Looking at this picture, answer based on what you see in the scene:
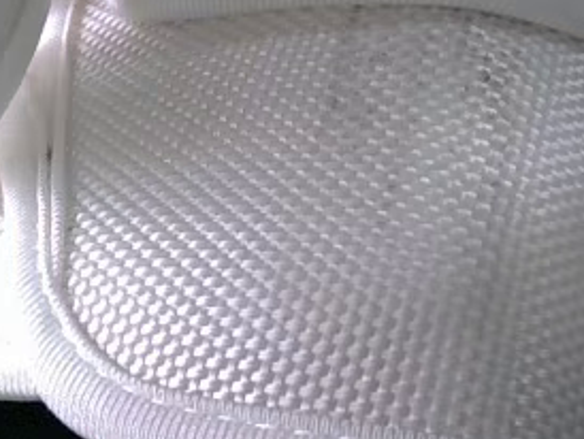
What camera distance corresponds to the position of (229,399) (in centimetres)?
6.8

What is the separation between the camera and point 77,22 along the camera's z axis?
0.096 meters

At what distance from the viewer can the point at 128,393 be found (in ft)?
0.232

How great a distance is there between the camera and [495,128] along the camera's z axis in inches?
3.21

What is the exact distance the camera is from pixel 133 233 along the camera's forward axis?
0.260ft

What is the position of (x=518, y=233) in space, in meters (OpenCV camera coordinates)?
(0.020, 0.001, 0.075)

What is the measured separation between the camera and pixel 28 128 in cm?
9.1

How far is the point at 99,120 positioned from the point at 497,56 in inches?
1.61

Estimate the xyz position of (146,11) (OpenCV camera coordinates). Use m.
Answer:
(-0.016, -0.022, 0.093)

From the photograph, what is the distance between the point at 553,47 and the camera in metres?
0.089

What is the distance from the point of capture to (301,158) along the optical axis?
0.080 m

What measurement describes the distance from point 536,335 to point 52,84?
2.26 inches

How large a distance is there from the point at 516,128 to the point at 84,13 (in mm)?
49

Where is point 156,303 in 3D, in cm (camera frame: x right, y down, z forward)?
(-1.2, 0.8, 7.4)

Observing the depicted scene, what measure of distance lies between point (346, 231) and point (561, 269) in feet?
0.063

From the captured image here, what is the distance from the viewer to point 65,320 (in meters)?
0.077
